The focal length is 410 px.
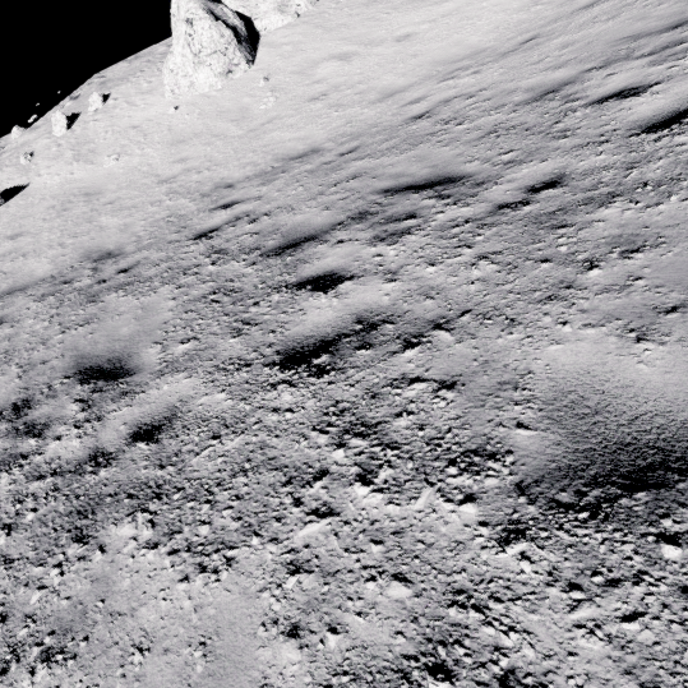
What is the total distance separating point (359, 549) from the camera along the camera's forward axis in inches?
74.6

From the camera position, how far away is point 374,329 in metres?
3.19

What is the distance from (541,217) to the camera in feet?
11.6

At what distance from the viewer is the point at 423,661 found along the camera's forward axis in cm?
148

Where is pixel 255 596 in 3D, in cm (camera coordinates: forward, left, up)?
(189, 41, -119)

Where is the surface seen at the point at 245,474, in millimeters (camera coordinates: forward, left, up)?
(2511, 607, -810)

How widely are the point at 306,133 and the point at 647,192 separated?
290 inches

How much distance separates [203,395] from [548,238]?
9.95ft

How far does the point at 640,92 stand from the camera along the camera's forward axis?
461 cm

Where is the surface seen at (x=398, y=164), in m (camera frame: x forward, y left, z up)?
(5.79, -0.77, 2.51)

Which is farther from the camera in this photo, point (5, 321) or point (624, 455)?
point (5, 321)

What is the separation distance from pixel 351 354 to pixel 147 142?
11.5 meters

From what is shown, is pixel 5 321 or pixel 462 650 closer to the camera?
pixel 462 650

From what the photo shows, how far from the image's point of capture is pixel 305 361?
319 cm

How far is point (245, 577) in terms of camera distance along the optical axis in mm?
1982

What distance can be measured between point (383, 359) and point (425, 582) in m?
1.49

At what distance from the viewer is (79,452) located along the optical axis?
3.26 m

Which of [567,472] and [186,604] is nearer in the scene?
[567,472]

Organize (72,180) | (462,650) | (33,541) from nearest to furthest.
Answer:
(462,650) → (33,541) → (72,180)

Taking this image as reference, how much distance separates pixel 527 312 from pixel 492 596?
1755mm

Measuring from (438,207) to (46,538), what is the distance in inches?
172

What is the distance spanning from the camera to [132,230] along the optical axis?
789cm

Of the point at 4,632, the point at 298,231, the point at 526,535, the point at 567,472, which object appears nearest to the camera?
the point at 526,535
